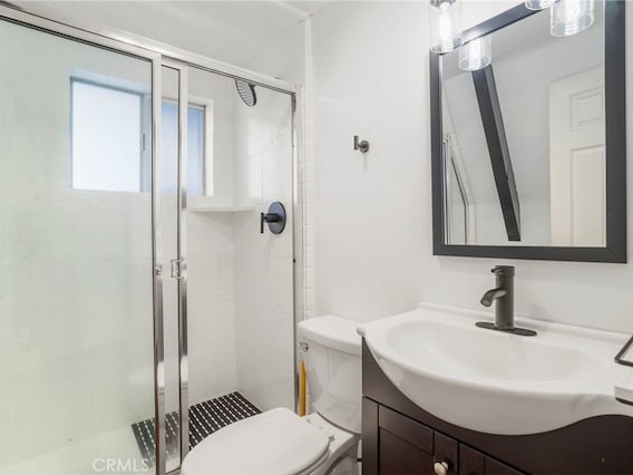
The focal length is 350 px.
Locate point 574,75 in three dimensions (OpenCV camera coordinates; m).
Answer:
(0.67, -0.42, 0.89)

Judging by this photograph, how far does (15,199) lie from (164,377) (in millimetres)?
883

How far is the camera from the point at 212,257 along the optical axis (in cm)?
233

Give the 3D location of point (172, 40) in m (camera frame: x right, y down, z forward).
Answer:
(-0.81, -1.10, 1.97)

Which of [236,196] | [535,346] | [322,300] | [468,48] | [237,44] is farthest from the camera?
[236,196]

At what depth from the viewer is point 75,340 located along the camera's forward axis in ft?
4.62

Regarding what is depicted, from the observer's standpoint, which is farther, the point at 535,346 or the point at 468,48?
the point at 468,48

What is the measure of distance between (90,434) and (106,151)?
117cm

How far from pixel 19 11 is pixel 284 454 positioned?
1.67 metres

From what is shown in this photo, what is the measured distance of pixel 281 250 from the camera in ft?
6.33

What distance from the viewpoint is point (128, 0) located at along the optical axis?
5.26ft

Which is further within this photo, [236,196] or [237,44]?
[236,196]

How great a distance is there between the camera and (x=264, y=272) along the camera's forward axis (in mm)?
2080

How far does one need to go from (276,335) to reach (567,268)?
1.48 m

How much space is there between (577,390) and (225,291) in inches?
83.3

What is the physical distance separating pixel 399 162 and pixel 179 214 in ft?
3.11

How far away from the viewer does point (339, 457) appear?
3.95ft

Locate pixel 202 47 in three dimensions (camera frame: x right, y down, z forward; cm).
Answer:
(-67, -112, 205)

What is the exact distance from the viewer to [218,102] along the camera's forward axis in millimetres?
2357

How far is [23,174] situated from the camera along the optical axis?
1.27 metres

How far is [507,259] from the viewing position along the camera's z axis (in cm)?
101

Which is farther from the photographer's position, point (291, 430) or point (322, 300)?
point (322, 300)

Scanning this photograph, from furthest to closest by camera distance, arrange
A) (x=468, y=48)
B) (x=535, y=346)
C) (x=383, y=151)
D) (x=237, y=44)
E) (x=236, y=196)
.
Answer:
(x=236, y=196)
(x=237, y=44)
(x=383, y=151)
(x=468, y=48)
(x=535, y=346)
